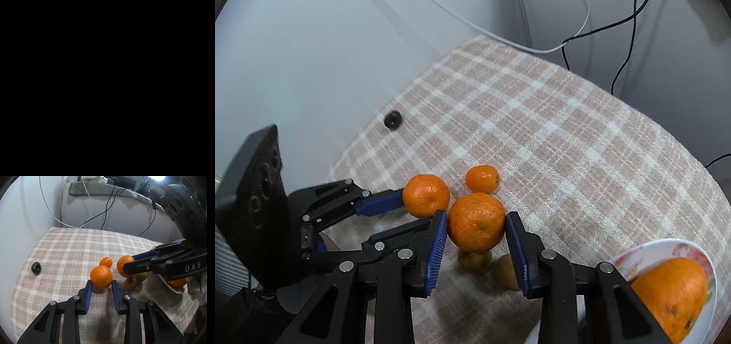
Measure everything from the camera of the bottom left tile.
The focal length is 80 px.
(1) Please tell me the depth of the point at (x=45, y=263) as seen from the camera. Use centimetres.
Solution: 14.7
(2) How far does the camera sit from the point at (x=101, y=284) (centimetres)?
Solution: 10.7
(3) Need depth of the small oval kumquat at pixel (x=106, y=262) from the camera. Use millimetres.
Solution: 157
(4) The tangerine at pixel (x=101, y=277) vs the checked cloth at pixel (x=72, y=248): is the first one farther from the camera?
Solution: no
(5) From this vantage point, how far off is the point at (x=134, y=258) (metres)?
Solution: 0.144
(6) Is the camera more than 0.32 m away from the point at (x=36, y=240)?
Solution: no
